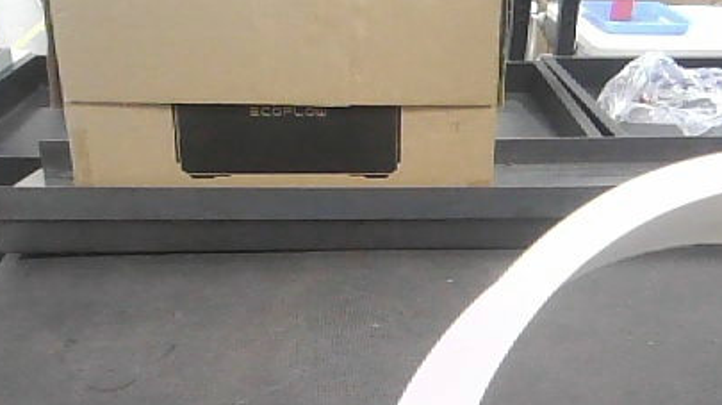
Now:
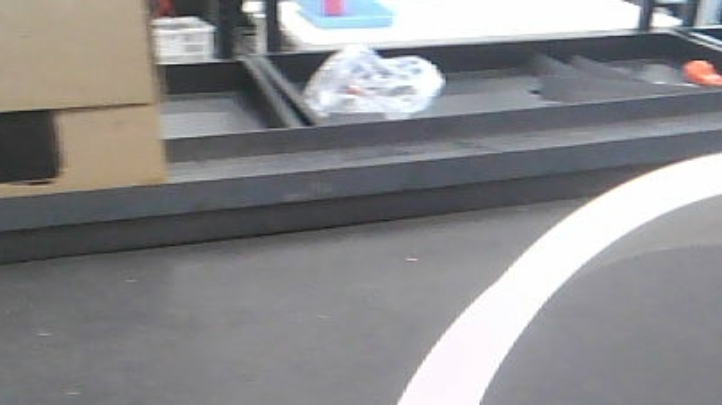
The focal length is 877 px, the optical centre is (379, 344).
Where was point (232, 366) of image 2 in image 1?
[559, 381]
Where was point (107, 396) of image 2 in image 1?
hidden
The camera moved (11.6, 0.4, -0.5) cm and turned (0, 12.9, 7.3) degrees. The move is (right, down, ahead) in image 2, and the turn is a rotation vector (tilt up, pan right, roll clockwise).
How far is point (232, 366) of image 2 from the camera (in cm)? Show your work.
Match in image 1: (559, 381)
Lens distortion: small
Without the rotation = (559, 381) rotated by (0, -12.9, -7.3) degrees = (363, 370)
Shift in x = 363 − 232 = 131 px
Pixels from centre = 363 − 379 = -16 px
Depth = (focal length × move right − pixels from centre × move ahead) / shift = (877 × 11.6 − (-16) × (-0.5)) / 131 = (10173.2 − 8) / 131 = 10165.2 / 131 = 77.6 cm
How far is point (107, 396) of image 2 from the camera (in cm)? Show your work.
Match in image 1: hidden, so can't triangulate
Depth ≈ 74.0 cm
